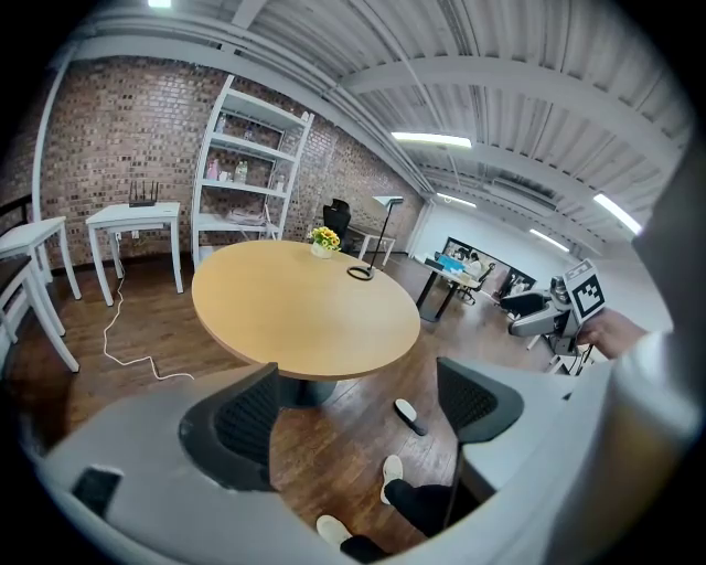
- the round tan table @ column 303, row 304 range from camera: 0.57m
- point column 300, row 232 z distance from camera: 2.97m
- nearer to lens (point column 431, row 319 / point column 456, row 189): Point column 431, row 319
- point column 247, row 311 or point column 318, row 204 nearer camera: Point column 247, row 311
- point column 300, row 232 to the round tan table @ column 303, row 304 dist: 2.73m
- closer one (point column 505, row 290, point column 314, row 173): Point column 314, row 173
- measured distance point column 505, row 290 to point column 314, row 173: 6.83m
